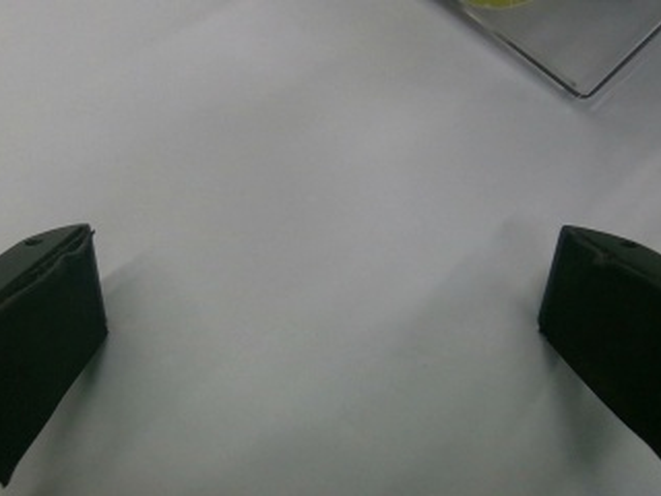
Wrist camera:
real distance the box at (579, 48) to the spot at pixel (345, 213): 0.09 m
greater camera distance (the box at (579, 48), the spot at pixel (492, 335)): The box at (579, 48)
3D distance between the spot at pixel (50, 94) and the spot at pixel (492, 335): 0.12 m
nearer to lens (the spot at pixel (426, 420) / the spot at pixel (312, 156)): The spot at pixel (426, 420)
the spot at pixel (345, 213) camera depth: 0.11 m
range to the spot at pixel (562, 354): 0.08 m
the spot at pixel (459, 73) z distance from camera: 0.13 m
